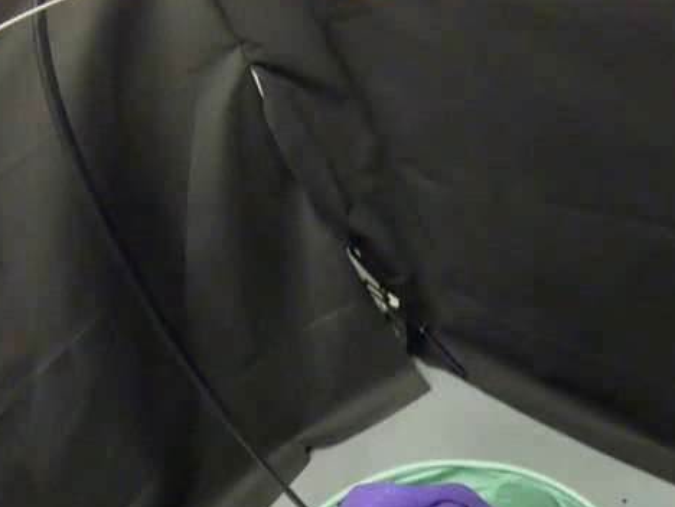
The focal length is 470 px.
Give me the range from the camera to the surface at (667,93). ~42 centimeters
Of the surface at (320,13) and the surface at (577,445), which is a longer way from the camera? the surface at (577,445)
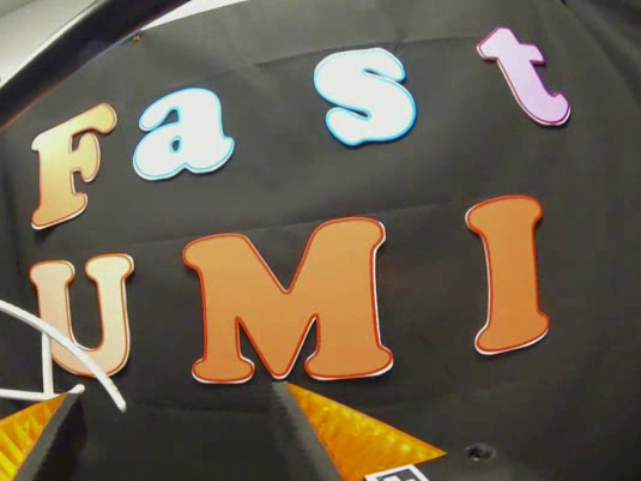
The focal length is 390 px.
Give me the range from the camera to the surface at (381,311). ~67 centimeters
